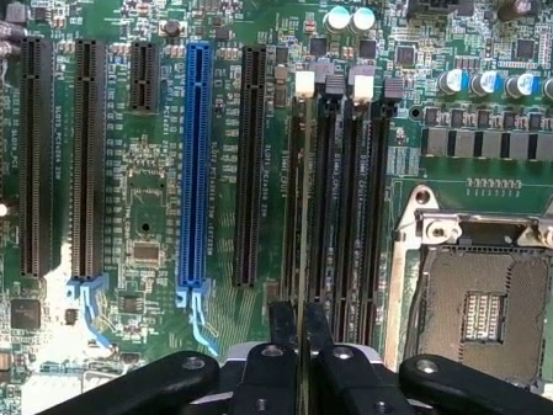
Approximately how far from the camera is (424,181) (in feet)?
0.622

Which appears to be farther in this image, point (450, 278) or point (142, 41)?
point (450, 278)

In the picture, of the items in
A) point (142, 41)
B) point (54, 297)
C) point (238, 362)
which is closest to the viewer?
point (238, 362)

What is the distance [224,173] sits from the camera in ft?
0.607

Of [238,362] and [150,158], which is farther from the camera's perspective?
[150,158]

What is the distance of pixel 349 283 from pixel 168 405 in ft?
0.353

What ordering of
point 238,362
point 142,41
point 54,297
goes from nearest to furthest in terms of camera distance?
point 238,362 → point 142,41 → point 54,297

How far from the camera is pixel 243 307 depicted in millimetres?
193

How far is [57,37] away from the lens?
0.574 ft

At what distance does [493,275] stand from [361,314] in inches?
2.13

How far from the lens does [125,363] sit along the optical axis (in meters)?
0.192

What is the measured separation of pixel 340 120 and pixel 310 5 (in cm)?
4.4

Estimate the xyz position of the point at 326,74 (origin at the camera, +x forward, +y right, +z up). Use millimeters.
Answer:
(178, 19, 49)

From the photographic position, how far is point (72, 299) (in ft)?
0.566

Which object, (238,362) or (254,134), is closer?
(238,362)

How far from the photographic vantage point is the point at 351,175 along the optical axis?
0.605 feet

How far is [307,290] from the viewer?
189 mm

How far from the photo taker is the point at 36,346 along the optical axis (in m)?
0.191

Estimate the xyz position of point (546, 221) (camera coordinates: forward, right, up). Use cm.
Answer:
(18.9, 10.3, -0.5)

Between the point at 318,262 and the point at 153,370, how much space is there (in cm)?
9.9

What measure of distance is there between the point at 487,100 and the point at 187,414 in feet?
0.511

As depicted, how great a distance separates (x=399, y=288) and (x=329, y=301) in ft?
0.092

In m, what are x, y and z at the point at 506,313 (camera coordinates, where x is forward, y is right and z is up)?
(0.197, 0.091, -0.042)
